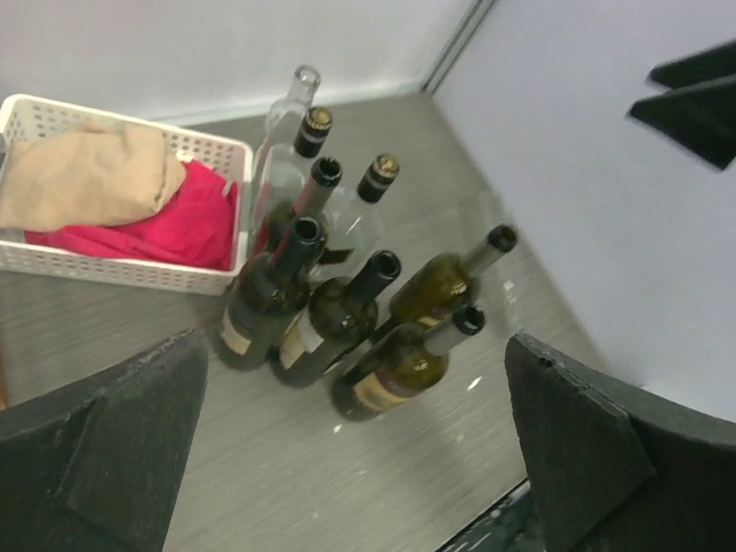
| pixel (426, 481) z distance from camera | 26 inches |
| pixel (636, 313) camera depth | 33 inches |
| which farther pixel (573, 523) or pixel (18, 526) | Pixel (573, 523) |
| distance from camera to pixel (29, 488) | 3 inches |
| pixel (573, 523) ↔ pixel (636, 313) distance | 34 inches |
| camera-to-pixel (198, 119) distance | 31 inches |
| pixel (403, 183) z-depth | 35 inches |
